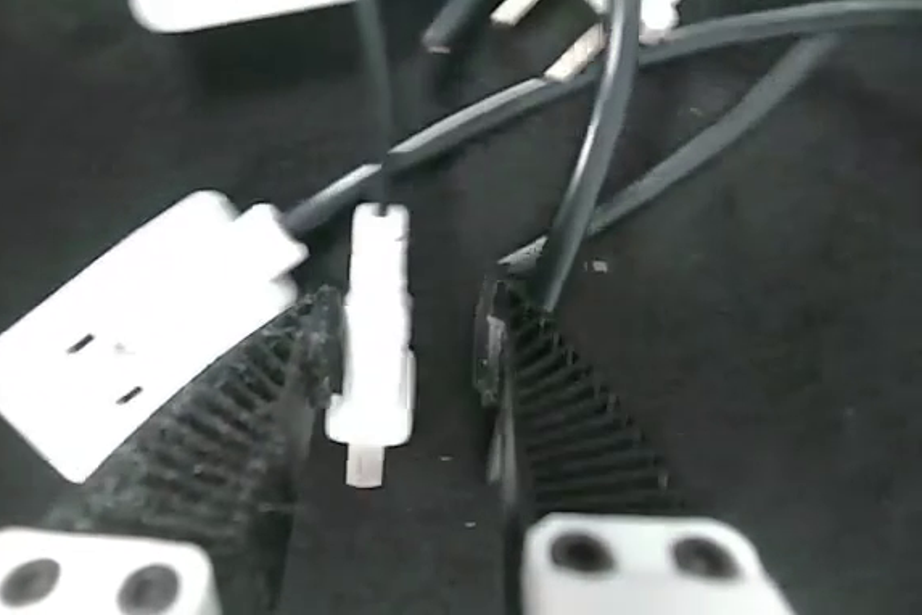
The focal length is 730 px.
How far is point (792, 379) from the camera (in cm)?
13.8
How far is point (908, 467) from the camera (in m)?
0.143
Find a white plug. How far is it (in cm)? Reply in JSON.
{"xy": [369, 417], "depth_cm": 12.1}
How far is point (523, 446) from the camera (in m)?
0.092
